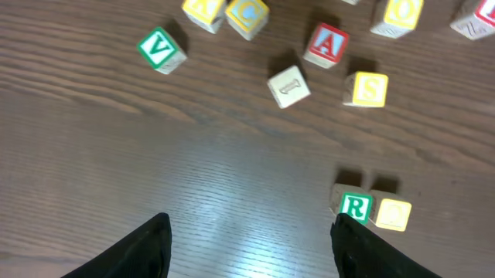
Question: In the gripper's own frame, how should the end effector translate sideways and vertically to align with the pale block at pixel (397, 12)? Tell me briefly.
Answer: It's 5.3 inches to the right and 3.0 inches up.

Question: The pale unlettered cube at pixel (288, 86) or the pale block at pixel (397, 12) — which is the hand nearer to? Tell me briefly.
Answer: Nearer: the pale unlettered cube

